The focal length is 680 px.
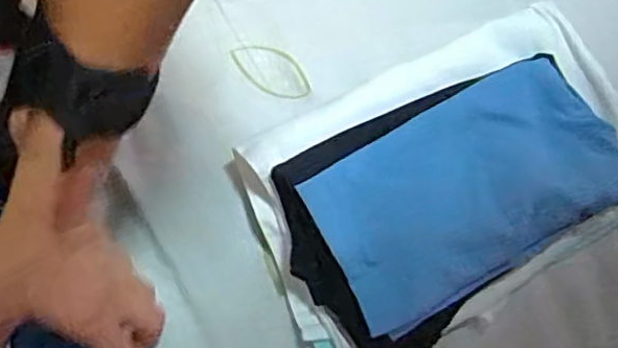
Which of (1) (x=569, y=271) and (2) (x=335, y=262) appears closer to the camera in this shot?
(2) (x=335, y=262)

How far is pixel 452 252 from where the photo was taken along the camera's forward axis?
1.600 feet

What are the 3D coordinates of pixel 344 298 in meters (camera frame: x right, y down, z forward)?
(0.024, 0.084, 0.469)

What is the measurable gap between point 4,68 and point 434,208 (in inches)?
12.24

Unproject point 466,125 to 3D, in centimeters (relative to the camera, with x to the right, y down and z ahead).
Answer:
(11.8, -3.6, 50.2)

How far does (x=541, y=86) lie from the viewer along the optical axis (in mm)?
509

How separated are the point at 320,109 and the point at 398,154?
0.091 m

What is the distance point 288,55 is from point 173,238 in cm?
18.3

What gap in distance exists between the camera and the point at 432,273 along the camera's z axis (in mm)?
483

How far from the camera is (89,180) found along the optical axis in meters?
0.319

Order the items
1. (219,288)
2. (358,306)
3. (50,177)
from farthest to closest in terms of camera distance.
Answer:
1. (219,288)
2. (358,306)
3. (50,177)

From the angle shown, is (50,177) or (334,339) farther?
(334,339)

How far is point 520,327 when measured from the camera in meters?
0.534

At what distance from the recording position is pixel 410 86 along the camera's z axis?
0.541m

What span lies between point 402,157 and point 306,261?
0.102 m

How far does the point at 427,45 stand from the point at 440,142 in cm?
13.2

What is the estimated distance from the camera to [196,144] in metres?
0.537

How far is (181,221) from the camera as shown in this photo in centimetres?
52.2

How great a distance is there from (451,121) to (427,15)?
157 mm

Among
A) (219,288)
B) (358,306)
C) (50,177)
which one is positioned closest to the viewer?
(50,177)

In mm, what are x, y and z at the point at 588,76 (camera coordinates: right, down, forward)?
(226, -79, 541)

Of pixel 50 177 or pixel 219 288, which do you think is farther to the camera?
pixel 219 288

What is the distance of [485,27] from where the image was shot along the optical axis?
0.554 metres
